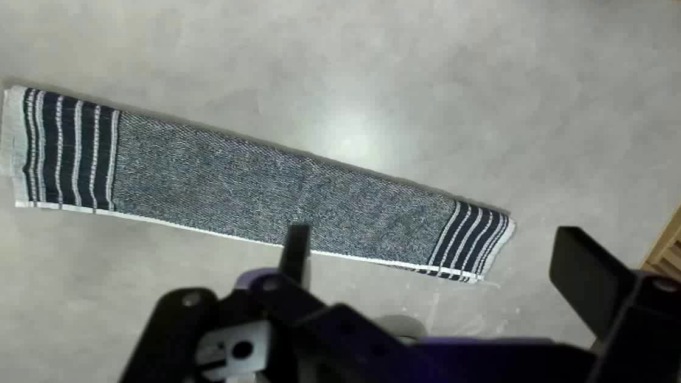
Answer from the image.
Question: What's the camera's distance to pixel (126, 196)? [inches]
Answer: around 23.2 in

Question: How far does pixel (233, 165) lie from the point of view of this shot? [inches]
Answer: around 23.1 in

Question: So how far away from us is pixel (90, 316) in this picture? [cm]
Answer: around 69.7 cm

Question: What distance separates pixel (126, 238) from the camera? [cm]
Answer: around 63.8 cm

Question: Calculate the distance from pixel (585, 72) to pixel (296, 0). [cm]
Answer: around 39.3 cm

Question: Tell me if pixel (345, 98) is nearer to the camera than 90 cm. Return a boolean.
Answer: true

